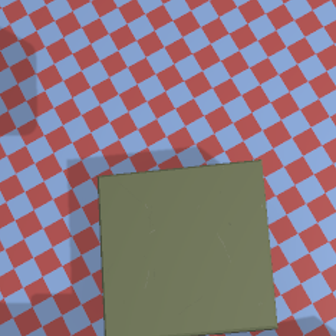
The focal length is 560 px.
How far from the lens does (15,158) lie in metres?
0.25

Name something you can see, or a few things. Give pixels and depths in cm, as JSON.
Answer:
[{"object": "cube", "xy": [185, 253], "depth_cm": 16.8}]

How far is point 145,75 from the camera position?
0.25m

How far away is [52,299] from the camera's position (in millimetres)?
226

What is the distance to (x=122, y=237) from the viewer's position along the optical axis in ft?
0.57

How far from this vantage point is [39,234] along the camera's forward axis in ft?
0.77
